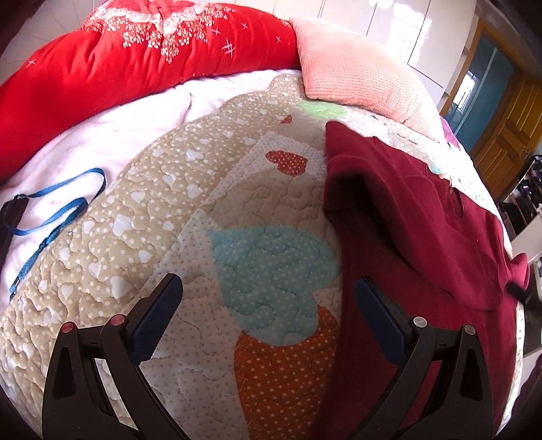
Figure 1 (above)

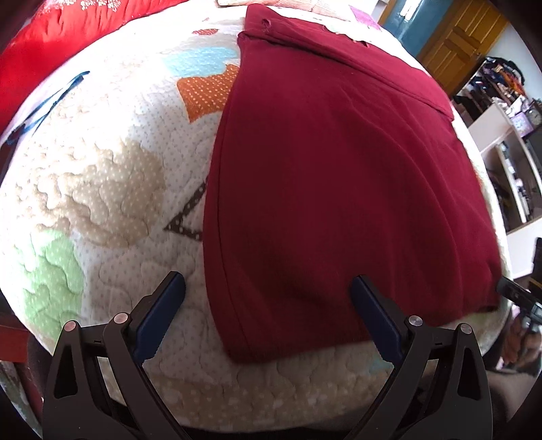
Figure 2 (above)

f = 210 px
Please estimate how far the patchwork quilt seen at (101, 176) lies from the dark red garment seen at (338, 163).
170 millimeters
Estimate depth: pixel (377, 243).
123 millimeters
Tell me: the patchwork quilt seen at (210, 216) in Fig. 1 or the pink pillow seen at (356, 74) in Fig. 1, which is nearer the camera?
the patchwork quilt
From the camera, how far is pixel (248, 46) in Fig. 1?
325 millimeters
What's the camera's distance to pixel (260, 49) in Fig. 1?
353 millimeters
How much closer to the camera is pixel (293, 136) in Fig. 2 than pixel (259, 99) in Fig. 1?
164 millimeters
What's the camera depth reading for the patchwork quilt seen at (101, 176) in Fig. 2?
111 millimeters
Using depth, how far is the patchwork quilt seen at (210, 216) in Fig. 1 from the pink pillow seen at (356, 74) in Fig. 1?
362 millimeters
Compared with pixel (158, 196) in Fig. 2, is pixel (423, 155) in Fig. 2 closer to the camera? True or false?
false
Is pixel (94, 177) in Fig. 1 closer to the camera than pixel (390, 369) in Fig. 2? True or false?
false
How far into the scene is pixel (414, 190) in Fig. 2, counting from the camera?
142 millimeters
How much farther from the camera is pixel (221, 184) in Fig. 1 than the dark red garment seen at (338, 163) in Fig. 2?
39 millimeters
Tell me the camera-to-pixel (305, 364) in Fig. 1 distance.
103 millimeters
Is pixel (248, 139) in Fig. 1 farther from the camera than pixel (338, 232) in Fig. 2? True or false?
true
